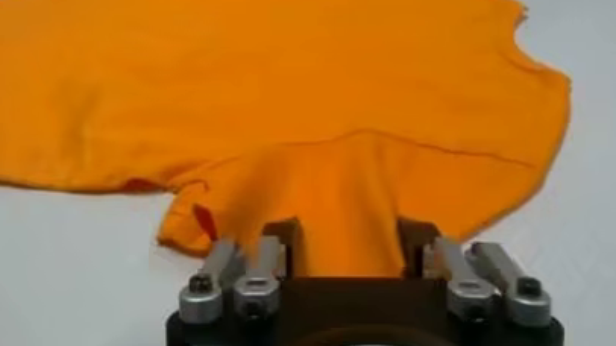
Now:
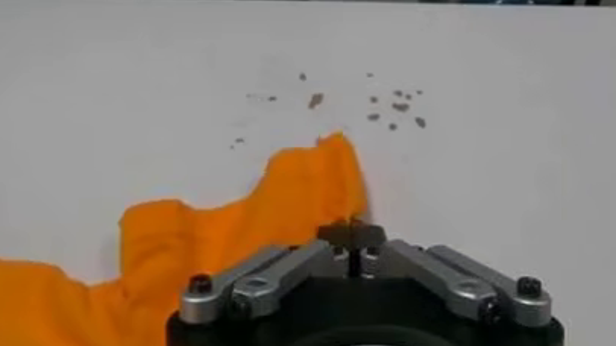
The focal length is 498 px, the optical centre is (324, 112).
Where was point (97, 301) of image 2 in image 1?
[275, 45]
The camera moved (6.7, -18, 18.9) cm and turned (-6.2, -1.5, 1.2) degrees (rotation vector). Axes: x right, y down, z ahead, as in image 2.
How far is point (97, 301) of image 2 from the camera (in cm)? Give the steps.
In image 1: (275, 45)
Lens distortion: small
With the camera's turn undone = (275, 45) rotated by (6.2, 1.5, -1.2) degrees = (285, -10)
Shift in y = -10 - 301 = -311 px
Pixels from centre = -10 - 112 = -122 px
Depth = (focal length * move down - pixels from centre * move ahead) / shift = (498 * (-18) - (-122) * 18.9) / (-311) = (-8964 - (-2305.8)) / (-311) = -6658.2 / (-311) = 21.4 cm
